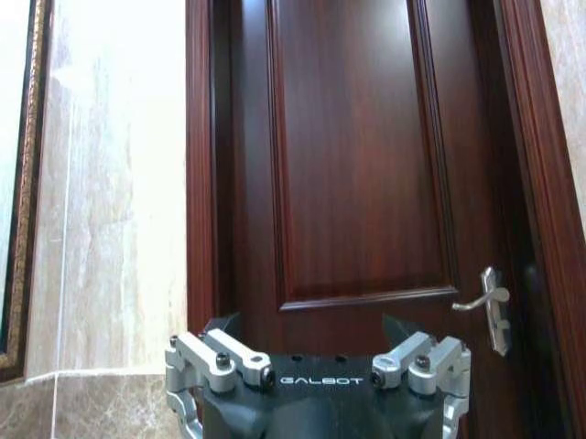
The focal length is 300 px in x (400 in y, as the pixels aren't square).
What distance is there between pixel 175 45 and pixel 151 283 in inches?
20.13

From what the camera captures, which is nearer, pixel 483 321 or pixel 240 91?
pixel 483 321

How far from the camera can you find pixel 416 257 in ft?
2.419

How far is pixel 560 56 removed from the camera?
633 mm

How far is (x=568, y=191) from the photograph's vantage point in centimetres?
58.7

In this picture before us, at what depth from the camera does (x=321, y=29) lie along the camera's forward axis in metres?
0.878

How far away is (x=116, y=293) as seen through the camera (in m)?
0.778

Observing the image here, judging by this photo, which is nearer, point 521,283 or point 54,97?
point 521,283

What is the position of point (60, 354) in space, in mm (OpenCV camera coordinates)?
(-627, 263, 783)

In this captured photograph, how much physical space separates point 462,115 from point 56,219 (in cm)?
112.7

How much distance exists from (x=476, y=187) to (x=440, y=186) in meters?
0.082

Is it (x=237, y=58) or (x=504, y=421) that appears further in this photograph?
(x=237, y=58)

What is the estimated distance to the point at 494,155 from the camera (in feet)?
2.364

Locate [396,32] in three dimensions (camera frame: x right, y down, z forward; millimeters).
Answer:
(276, -398, 827)

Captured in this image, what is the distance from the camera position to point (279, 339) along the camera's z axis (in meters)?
0.778

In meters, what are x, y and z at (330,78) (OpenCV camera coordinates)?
(0.094, -0.310, 0.851)

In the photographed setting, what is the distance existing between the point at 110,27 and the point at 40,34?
18.9 centimetres

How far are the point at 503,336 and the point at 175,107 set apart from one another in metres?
0.924

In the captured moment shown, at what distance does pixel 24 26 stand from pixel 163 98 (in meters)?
0.449

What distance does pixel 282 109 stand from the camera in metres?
0.868

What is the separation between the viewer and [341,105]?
832 millimetres
